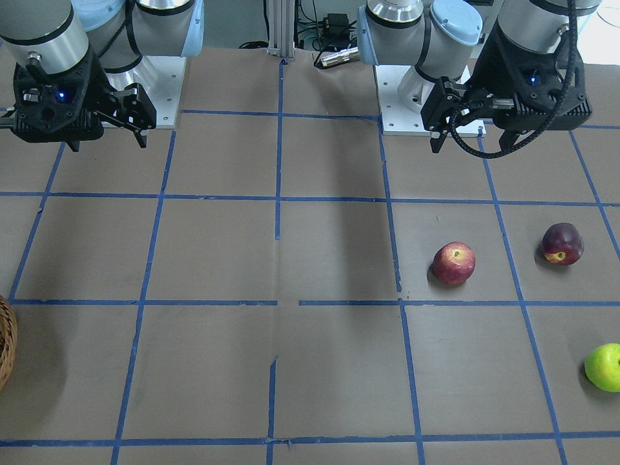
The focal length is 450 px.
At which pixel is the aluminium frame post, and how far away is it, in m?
(281, 13), 1.088 m
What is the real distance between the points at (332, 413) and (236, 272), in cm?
31.4
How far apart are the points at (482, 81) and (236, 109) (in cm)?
73.5
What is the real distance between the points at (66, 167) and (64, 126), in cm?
60.6
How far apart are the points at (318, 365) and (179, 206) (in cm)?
43.7
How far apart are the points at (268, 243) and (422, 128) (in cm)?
47.4
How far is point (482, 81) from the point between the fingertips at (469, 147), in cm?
12.2
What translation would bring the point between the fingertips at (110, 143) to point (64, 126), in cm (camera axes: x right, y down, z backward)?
3.3, 1.9, 17.6
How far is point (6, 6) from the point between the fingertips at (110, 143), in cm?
25.3
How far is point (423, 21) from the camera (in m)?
0.935
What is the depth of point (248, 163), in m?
1.021
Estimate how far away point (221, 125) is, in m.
1.062
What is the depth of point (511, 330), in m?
0.849
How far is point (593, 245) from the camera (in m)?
0.939
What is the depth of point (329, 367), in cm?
79.7
